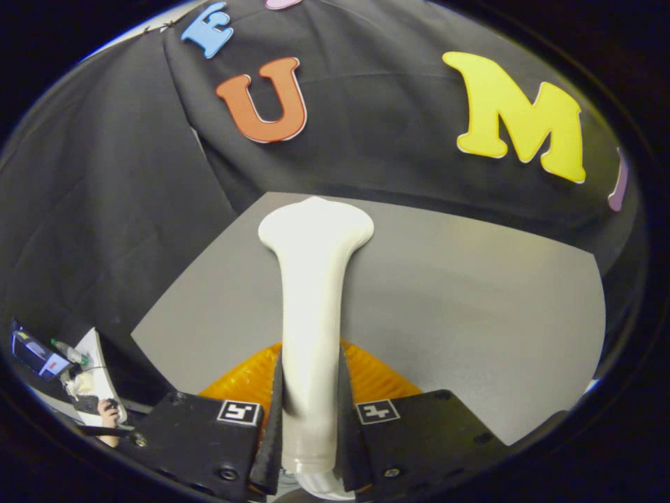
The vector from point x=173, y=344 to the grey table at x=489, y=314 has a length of 11.0 inches.
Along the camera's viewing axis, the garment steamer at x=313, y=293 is 5.3 inches out.
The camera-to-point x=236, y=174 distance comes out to 27.1 inches.
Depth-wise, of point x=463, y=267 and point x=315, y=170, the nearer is point x=463, y=267.
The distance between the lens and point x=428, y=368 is 5.0 inches.
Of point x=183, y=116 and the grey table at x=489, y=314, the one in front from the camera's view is the grey table at x=489, y=314.
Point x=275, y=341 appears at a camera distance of 6.0 inches.
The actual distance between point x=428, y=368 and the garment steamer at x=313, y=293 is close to 4.1 inches.
